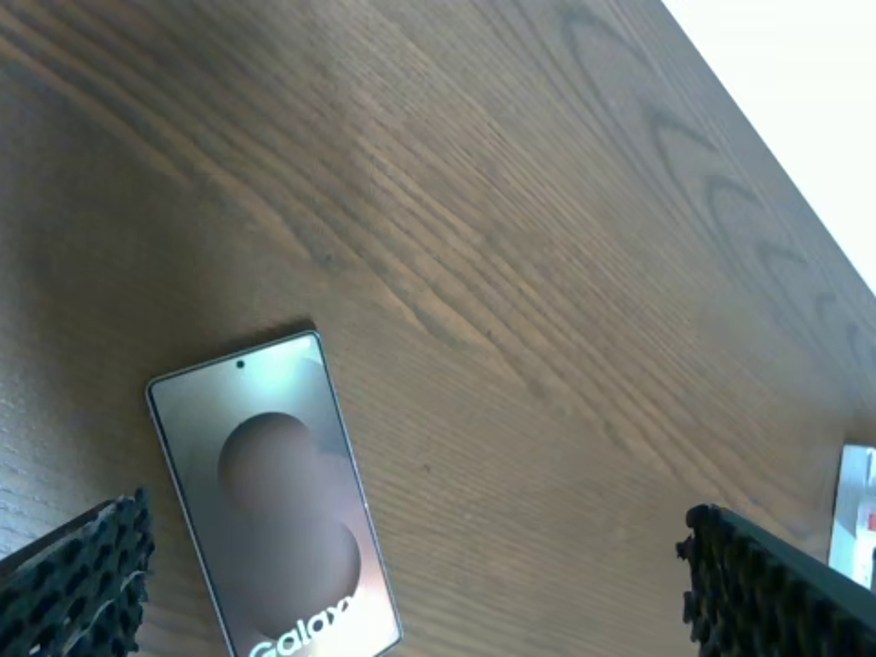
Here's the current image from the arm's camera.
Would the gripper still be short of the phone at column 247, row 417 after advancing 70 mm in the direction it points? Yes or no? yes
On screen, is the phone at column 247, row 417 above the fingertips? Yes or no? yes
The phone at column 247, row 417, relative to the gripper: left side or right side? left
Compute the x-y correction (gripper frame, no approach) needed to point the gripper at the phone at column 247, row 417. left: 79 mm, down: 74 mm
